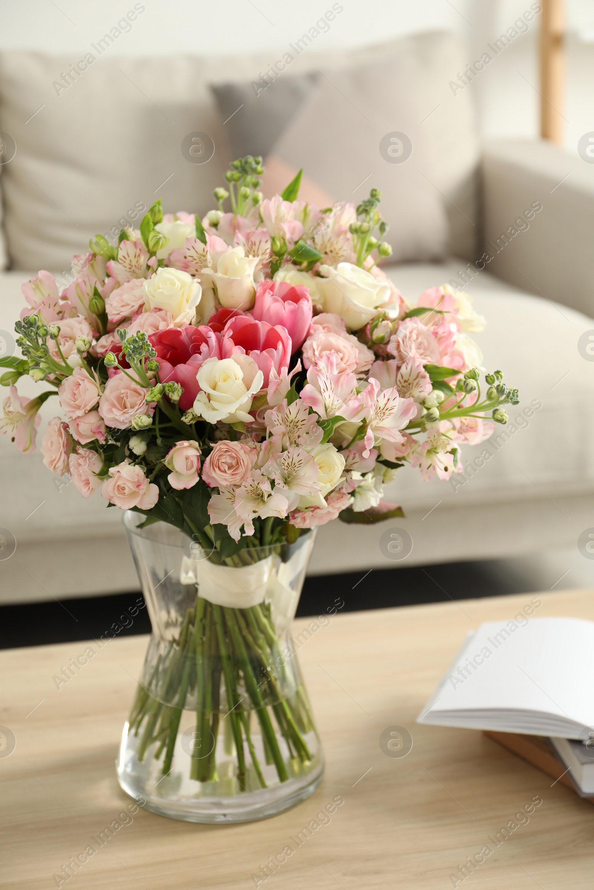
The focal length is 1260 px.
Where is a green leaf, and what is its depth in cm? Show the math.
Pixel: (369, 515)
Opposite edges: (338, 518), (403, 514)
Span in the image = √((403 - 338)² + (518 - 514)²) = 65 px
True span ≈ 5.0 cm
Depth = focal length × true span / span in the image = 1260 × 5.0 / 65 = 96.9 cm
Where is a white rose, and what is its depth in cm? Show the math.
Pixel: (352, 294)
Opposite edges: (318, 278), (378, 308)
Span in the image = √((378 - 318)² + (308 - 278)²) = 67 px
True span ≈ 4.6 cm
Depth = focal length × true span / span in the image = 1260 × 4.6 / 67 = 86.5 cm
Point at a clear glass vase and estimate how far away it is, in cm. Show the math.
Pixel: (218, 683)
Opposite edges: (213, 552), (226, 821)
Span in the image = √((226 - 213)² + (821 - 552)²) = 269 px
True span ≈ 19.6 cm
Depth = focal length × true span / span in the image = 1260 × 19.6 / 269 = 91.8 cm
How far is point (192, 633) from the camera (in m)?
0.91
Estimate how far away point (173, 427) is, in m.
0.83
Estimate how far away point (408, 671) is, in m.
1.12
